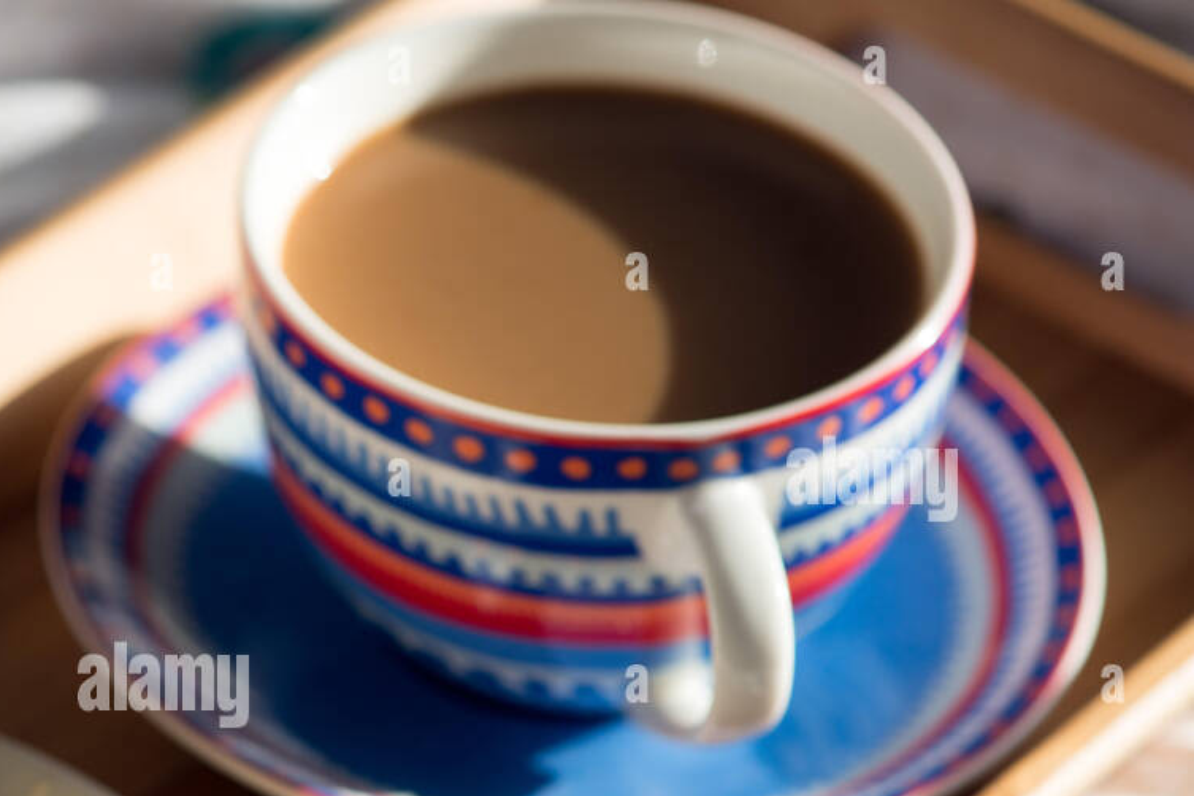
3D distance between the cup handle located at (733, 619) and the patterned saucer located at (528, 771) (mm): 50
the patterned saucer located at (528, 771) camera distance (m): 0.49
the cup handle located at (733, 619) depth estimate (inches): 18
